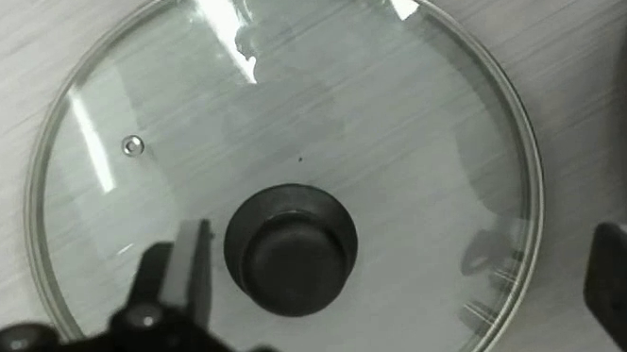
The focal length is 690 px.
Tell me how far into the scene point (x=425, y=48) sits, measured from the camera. It's about 33.0 cm away.
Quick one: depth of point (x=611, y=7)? 33.4 cm, roughly.
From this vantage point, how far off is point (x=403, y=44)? That's 32.9 cm.
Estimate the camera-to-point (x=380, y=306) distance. It's 37.0 cm away.
